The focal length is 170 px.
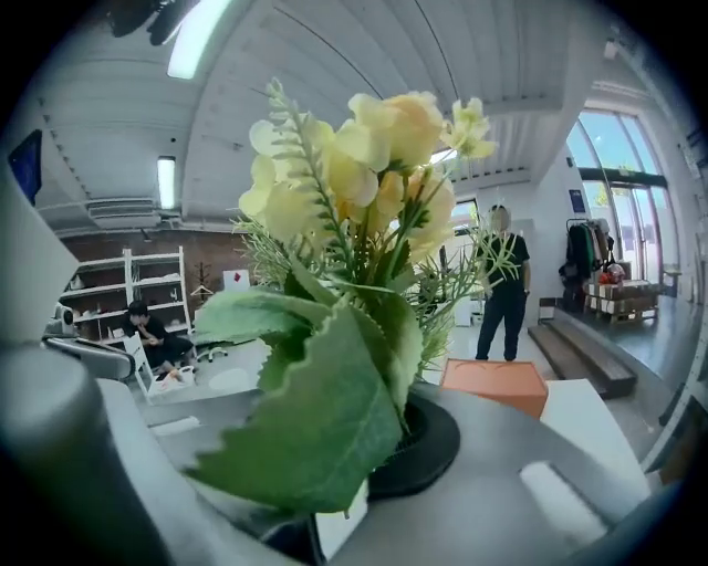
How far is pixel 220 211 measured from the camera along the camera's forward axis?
2.871 metres

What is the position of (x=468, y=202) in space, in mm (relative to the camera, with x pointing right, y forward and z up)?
(2433, 2910, 1800)

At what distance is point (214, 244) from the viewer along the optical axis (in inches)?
118.61

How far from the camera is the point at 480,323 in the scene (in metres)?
2.533

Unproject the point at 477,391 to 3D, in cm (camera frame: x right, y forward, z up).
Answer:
(26.5, 27.5, -22.4)

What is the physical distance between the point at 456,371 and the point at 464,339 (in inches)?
94.84

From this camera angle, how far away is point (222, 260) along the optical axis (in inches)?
125.33

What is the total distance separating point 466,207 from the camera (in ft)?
9.710

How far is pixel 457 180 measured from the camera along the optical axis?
2775mm

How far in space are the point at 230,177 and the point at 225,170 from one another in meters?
0.191

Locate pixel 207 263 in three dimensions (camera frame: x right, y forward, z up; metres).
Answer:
(-3.144, 2.909, 0.519)

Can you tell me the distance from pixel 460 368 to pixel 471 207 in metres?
3.836

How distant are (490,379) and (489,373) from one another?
2.9 cm

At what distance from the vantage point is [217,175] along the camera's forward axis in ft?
5.928

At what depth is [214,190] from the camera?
212.7 cm

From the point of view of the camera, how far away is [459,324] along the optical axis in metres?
2.739
